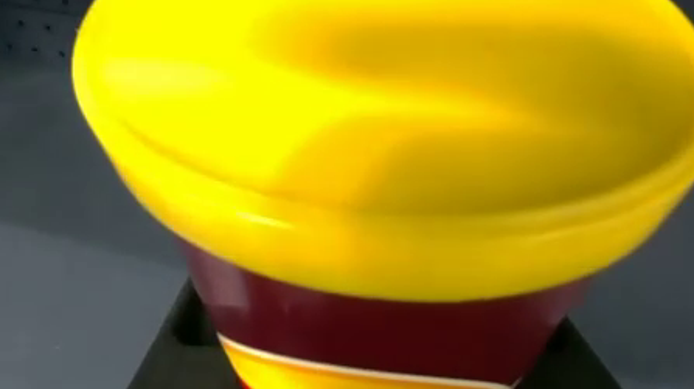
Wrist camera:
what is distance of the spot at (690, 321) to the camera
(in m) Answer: 0.289m
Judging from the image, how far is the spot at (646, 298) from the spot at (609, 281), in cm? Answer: 2.0cm
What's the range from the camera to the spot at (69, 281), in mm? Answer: 279mm
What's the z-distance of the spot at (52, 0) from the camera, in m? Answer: 0.370m
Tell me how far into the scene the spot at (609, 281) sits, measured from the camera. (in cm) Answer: 30.2cm
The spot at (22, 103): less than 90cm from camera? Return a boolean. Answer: true
